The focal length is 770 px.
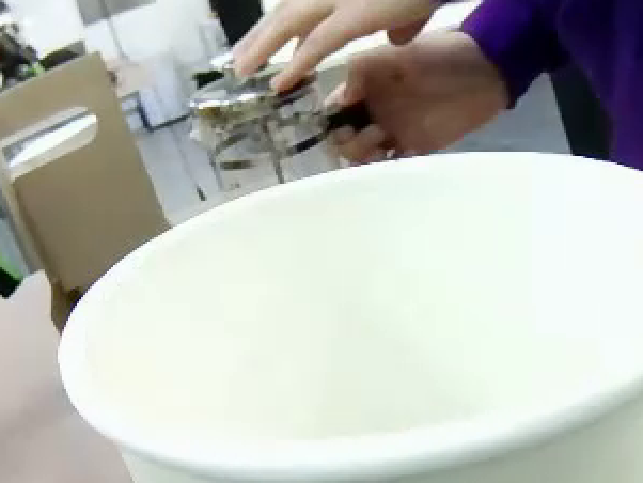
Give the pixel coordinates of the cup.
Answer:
[419, 413]

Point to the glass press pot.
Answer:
(272, 125)

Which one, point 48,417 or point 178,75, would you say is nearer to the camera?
point 48,417

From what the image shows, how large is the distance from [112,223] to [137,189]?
0.027m

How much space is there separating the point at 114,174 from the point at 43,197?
0.152ft

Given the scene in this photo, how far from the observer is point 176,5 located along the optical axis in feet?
19.053

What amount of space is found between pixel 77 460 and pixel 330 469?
0.449 meters

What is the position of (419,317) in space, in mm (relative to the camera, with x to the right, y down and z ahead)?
(18, 14, 140)

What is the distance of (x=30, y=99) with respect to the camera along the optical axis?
43.7 cm

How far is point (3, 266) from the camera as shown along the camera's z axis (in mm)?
498

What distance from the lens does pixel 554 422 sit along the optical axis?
6.4cm

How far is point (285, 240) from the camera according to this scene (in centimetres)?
13.6

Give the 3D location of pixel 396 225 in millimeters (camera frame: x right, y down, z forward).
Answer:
(13, -3, 139)

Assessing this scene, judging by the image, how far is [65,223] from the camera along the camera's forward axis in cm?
45.0

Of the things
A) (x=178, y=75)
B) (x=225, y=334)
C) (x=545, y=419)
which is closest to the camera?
(x=545, y=419)

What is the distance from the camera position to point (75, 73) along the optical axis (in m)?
0.448

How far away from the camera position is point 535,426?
0.063m

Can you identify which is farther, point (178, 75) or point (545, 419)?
point (178, 75)
